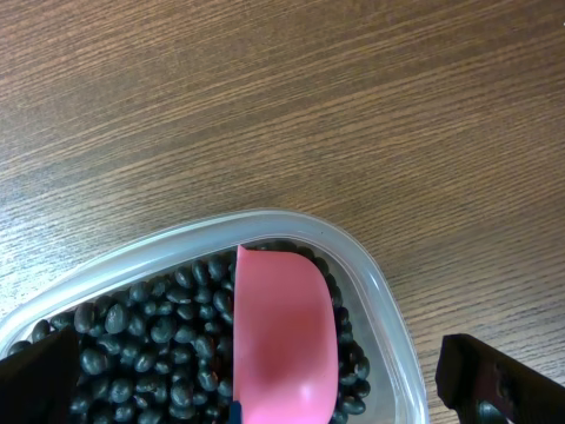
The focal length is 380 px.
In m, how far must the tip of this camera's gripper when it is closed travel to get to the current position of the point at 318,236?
0.051

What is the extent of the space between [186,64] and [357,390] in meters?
0.184

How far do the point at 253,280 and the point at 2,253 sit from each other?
0.169 meters

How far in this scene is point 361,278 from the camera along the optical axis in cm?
13.6

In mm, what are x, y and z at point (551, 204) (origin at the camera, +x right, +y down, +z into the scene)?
(140, -4, 204)

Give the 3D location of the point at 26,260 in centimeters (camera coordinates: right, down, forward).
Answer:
(-14.7, 2.8, 21.0)

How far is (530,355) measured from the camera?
0.672 ft

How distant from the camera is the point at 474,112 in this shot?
205 mm

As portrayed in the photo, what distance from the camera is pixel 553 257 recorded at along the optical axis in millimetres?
204

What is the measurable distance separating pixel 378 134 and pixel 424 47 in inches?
2.06

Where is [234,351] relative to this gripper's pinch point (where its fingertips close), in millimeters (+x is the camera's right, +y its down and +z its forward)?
(-12, 14, 37)

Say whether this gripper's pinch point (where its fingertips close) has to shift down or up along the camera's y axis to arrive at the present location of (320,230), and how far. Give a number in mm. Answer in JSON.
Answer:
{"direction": "up", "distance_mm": 28}

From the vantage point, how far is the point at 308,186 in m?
0.207

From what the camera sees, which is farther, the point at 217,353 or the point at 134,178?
the point at 134,178

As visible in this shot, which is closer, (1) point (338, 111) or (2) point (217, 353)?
(2) point (217, 353)

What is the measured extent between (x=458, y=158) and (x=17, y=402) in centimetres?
20.7

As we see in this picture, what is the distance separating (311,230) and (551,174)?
0.149m

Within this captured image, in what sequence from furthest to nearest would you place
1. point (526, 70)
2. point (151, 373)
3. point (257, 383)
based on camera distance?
point (526, 70)
point (151, 373)
point (257, 383)

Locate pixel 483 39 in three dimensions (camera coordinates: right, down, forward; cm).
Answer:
(10.6, -9.1, 20.5)

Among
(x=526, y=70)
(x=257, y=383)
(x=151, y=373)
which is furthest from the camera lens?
(x=526, y=70)

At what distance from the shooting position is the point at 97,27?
20.9 cm

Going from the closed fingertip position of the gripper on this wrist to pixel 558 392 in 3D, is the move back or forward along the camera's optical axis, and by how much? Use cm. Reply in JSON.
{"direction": "back", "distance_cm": 2.8}

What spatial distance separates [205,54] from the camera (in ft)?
0.681

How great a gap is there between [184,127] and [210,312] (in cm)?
10.5

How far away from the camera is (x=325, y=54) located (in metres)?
0.206

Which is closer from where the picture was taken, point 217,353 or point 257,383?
point 257,383

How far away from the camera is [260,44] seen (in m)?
0.207
